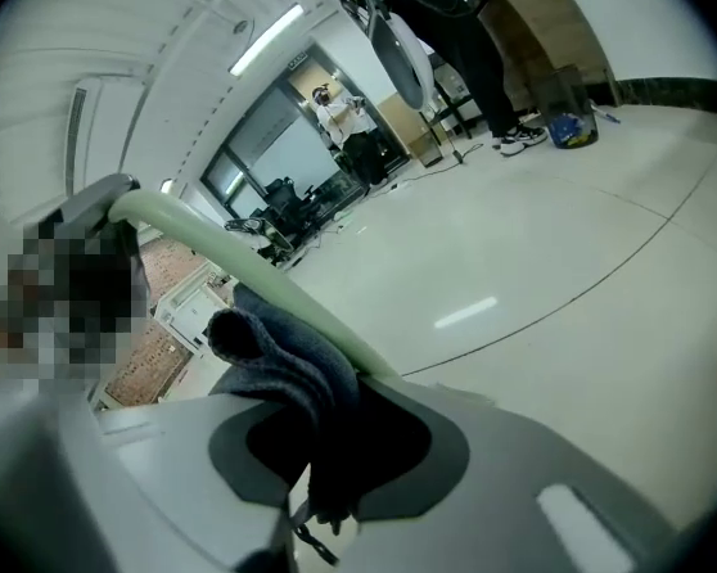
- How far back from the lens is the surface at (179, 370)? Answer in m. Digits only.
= 2.5
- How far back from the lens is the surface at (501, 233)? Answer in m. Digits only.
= 0.4
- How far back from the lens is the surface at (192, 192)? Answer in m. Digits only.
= 3.1
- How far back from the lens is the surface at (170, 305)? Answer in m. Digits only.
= 1.5
